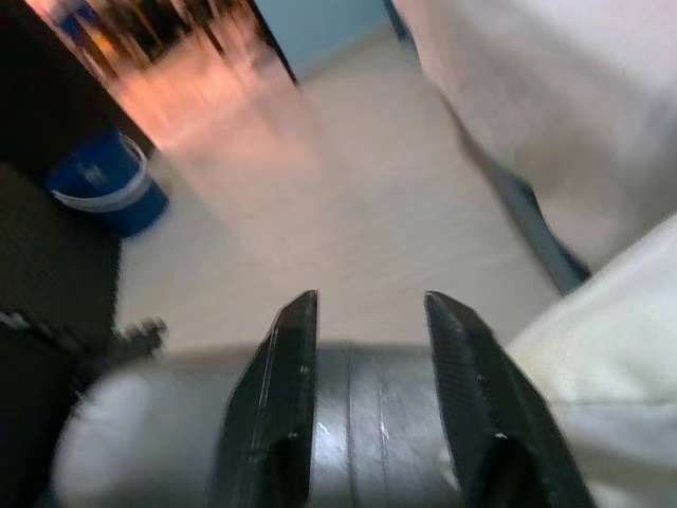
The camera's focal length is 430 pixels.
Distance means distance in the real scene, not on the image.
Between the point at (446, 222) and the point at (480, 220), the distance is 6.9 cm.
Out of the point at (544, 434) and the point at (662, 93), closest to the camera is the point at (544, 434).
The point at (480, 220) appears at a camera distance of 87.9 cm.
